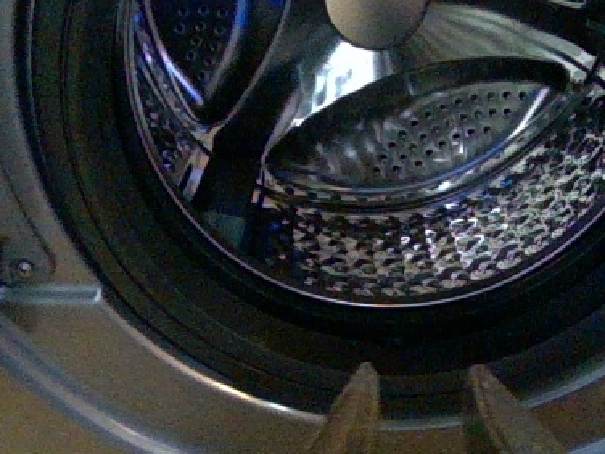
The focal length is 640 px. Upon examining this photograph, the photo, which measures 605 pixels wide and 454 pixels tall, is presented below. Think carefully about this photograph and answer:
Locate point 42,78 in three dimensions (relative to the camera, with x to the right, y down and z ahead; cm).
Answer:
(-11.1, -6.3, 28.8)

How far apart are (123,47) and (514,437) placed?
0.909 ft

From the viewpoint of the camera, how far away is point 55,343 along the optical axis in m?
0.36

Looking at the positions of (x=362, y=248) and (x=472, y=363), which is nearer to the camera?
(x=472, y=363)

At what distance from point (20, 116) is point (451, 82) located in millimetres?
557

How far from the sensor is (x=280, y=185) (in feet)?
2.60

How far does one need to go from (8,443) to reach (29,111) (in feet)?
0.69

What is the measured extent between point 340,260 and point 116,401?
1.292 feet

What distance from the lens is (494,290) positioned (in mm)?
435

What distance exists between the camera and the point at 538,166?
2.412 ft

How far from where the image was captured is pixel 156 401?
0.38 meters

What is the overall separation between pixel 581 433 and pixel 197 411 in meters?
0.24

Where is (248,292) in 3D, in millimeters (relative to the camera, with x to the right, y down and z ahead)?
(-34, 42, 418)

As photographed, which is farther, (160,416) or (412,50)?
(412,50)

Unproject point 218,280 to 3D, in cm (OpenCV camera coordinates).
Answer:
(-5.1, 3.4, 40.1)

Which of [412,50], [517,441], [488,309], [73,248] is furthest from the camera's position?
[412,50]

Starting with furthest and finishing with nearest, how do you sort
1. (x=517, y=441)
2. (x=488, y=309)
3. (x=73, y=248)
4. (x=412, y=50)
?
(x=412, y=50) > (x=488, y=309) > (x=73, y=248) > (x=517, y=441)

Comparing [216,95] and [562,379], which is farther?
[216,95]

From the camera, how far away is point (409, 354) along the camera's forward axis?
16.09 inches

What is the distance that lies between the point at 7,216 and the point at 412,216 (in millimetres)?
539

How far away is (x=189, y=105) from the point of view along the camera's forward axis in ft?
2.52

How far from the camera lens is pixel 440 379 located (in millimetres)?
391

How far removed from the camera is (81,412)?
0.37 m
